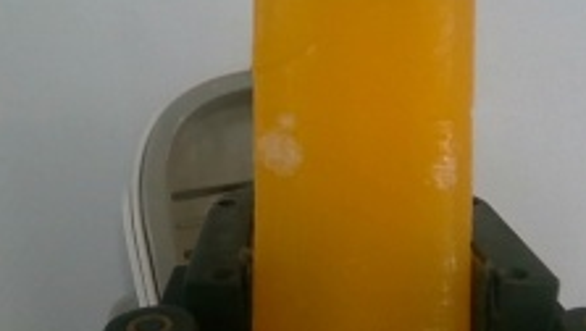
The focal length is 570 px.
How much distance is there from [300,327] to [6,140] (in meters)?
0.159

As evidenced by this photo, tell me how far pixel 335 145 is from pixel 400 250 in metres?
0.016

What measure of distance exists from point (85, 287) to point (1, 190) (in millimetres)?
44

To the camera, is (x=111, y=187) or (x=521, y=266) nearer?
(x=521, y=266)

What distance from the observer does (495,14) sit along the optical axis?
22.6 cm

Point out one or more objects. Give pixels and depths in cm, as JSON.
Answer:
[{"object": "rounded white container", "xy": [174, 187], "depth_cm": 15.5}]

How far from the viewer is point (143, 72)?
0.206 meters

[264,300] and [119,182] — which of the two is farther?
[119,182]

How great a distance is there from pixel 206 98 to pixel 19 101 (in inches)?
3.31

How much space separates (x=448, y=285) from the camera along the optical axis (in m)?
0.076

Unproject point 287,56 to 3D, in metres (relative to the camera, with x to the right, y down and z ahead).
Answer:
(-0.001, -0.014, 0.077)

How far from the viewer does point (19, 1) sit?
206 millimetres

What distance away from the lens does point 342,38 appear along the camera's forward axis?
0.251 ft

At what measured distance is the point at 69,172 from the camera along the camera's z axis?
0.645ft

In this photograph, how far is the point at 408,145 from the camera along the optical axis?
0.248ft

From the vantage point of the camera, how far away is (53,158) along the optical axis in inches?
7.75

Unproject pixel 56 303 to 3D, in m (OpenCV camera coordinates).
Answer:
(-0.079, 0.046, 0.187)

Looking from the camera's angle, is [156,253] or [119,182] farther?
[119,182]
